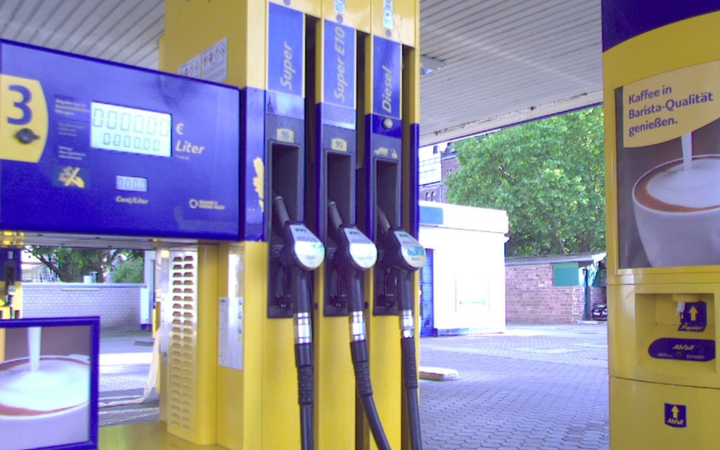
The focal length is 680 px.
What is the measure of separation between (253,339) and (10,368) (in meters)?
12.9

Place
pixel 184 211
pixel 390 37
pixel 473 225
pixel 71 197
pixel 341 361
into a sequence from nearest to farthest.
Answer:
1. pixel 71 197
2. pixel 184 211
3. pixel 390 37
4. pixel 341 361
5. pixel 473 225

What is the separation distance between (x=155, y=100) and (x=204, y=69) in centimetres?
19

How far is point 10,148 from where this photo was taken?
1309mm

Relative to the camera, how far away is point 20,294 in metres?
7.51

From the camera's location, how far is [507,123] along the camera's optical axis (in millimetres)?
13097

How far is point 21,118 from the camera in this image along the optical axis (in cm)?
135

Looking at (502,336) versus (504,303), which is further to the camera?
(504,303)

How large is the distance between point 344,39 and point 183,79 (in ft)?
1.58

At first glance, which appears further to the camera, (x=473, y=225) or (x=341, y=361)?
(x=473, y=225)

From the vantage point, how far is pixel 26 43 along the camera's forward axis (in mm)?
1366

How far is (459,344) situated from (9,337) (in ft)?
46.6

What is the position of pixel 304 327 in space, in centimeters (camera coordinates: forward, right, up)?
(1986, -163, -292)

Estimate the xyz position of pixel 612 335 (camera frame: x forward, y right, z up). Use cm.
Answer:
(377, 143, -60)

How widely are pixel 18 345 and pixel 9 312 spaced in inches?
22.0

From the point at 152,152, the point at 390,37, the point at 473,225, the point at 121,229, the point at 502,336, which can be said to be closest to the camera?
the point at 121,229

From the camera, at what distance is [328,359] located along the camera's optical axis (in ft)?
34.7

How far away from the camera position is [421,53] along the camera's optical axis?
1.77m

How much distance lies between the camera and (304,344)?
1977cm

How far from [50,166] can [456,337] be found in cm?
2218

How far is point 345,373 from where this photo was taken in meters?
10.4

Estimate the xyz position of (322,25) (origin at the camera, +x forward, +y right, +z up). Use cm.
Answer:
(151, -8, 42)
